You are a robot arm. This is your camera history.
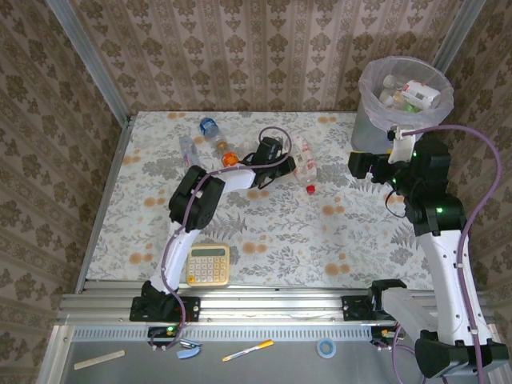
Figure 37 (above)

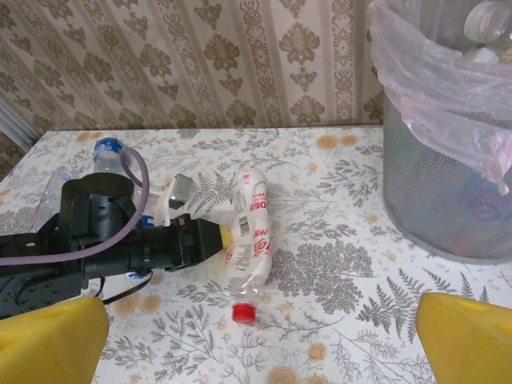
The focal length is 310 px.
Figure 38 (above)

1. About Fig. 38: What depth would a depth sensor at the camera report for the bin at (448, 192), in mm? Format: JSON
{"estimate_mm": 318}
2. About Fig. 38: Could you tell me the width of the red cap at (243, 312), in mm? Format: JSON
{"estimate_mm": 29}
